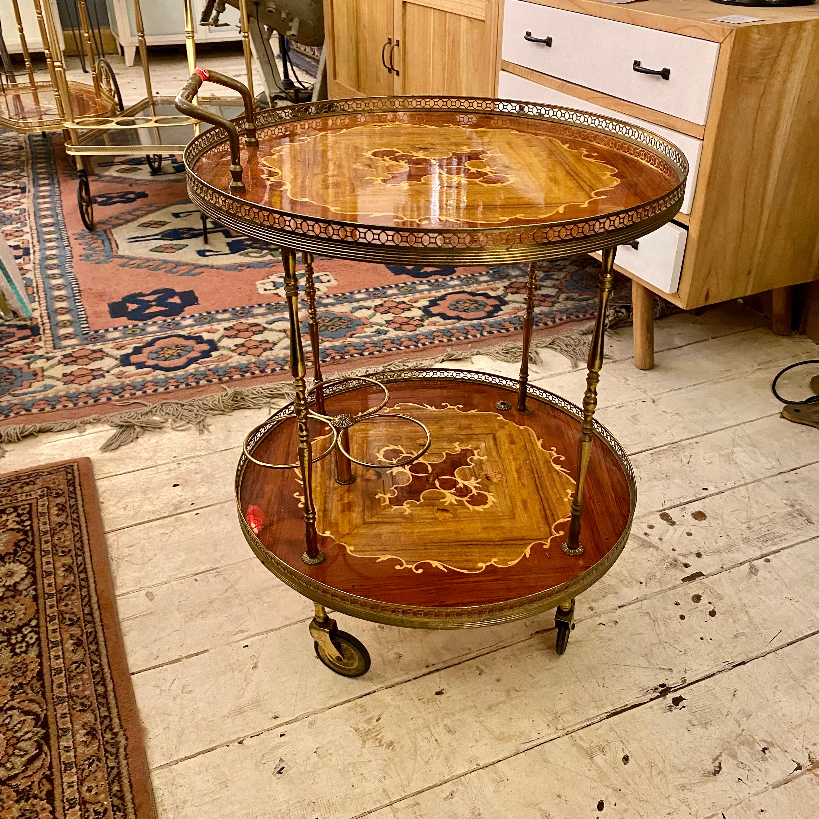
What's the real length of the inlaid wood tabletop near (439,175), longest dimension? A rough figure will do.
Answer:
roughly 0.6 metres
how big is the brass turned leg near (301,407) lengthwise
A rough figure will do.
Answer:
roughly 0.4 metres
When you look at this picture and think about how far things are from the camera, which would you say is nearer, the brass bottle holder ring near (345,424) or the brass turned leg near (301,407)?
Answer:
the brass turned leg
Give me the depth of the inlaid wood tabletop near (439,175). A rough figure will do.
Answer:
roughly 1.5 metres
